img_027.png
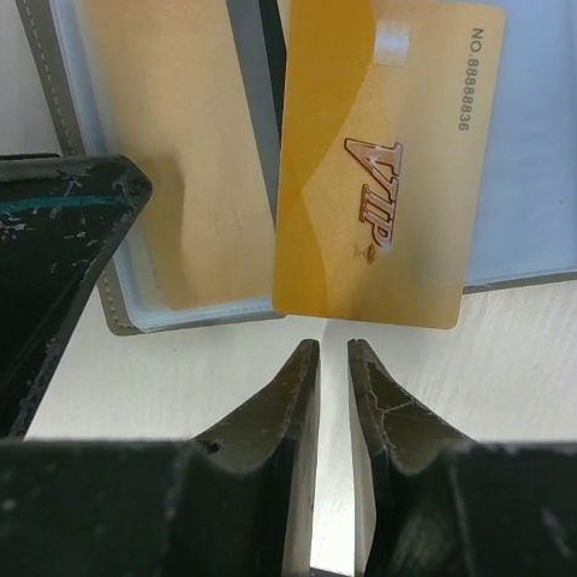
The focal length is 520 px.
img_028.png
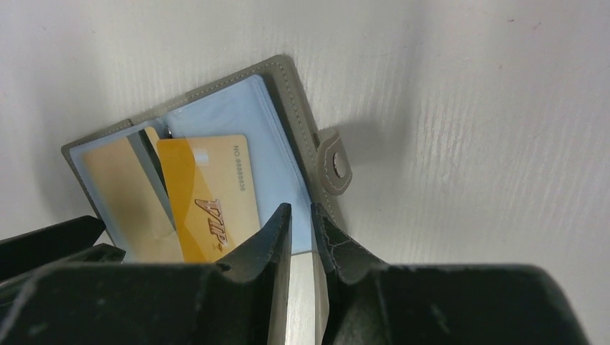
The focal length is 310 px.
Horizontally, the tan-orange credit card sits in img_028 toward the left.
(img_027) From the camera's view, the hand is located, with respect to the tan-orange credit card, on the left.
